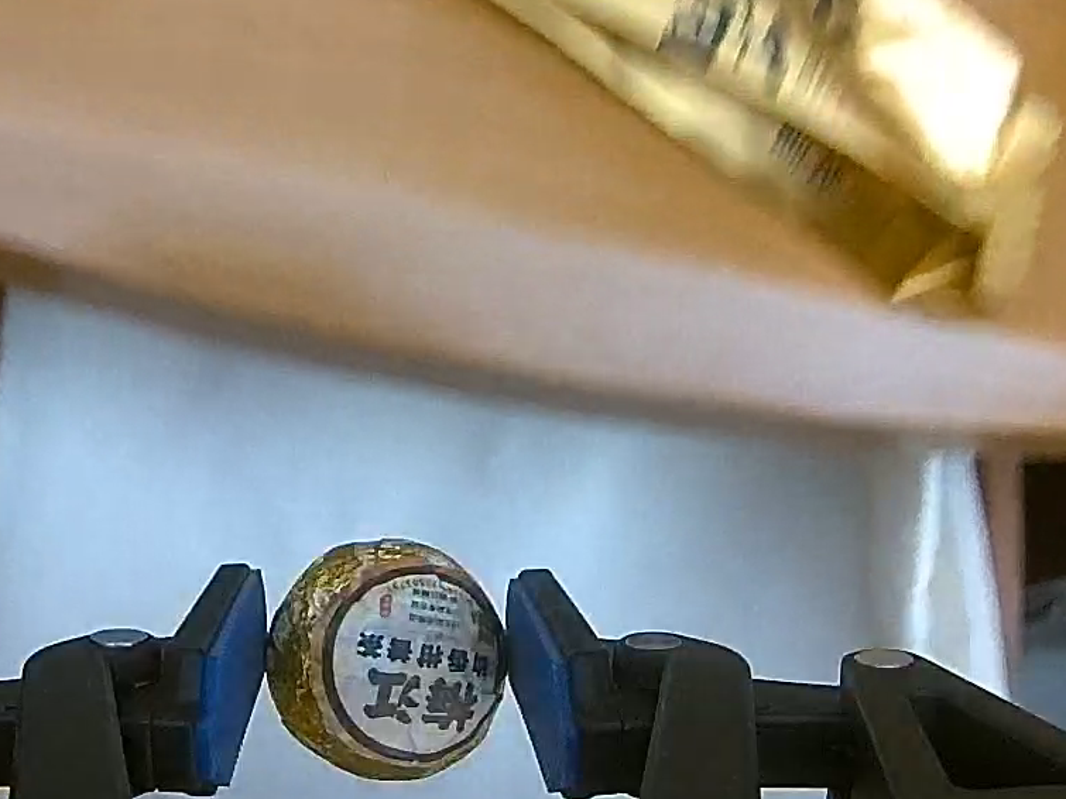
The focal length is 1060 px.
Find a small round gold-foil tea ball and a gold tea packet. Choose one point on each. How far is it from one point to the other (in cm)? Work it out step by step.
Small round gold-foil tea ball: pixel (383, 638), depth: about 12.5 cm
Gold tea packet: pixel (806, 27), depth: about 16.6 cm
Gap across the image: about 11.6 cm
Depth gap = 16.6 - 12.5 = 4.1 cm
Distance = sqrt(gap across the image^2 + depth gap^2) = sqrt(11.6^2 + 4.1^2) = 12.3 cm
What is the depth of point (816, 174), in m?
0.17
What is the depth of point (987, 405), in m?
0.18
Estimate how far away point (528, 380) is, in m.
0.17
